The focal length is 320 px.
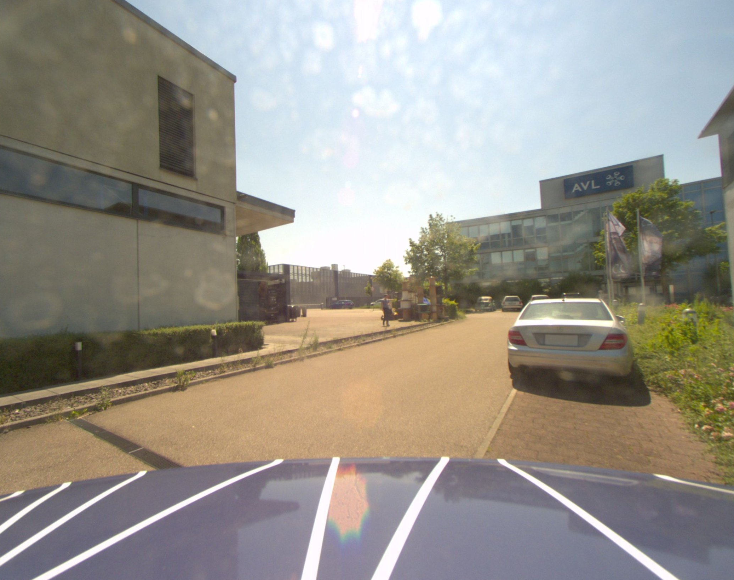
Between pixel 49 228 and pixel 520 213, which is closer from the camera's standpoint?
pixel 49 228

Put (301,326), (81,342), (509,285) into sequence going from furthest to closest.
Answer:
(509,285) → (301,326) → (81,342)

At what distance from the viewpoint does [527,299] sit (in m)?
36.6

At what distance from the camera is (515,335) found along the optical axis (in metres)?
5.66

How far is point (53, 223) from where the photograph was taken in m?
6.26

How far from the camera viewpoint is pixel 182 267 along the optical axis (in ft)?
28.4

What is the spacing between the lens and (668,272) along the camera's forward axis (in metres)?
34.4

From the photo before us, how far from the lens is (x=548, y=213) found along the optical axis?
3917 cm

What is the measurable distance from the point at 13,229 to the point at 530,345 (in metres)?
9.80

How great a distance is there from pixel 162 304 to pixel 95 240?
2.11m

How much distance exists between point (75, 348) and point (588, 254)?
45.0m

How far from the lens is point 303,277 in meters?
66.6

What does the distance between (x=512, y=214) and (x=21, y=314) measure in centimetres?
4343

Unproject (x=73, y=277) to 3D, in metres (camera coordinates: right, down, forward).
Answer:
(-6.50, -0.27, 6.52)

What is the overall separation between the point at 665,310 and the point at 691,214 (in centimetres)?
1725

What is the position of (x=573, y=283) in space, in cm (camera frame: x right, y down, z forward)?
(2037, -56, 3436)

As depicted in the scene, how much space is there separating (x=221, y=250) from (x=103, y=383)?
501cm

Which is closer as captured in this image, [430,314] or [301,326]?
[301,326]

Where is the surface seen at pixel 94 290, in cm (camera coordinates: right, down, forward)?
(-628, 1, 683)

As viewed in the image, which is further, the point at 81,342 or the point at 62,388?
the point at 81,342

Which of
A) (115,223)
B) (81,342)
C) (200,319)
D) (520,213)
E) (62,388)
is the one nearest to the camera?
(62,388)

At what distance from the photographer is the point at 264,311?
72.1 feet

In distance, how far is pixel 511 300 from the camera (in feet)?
102
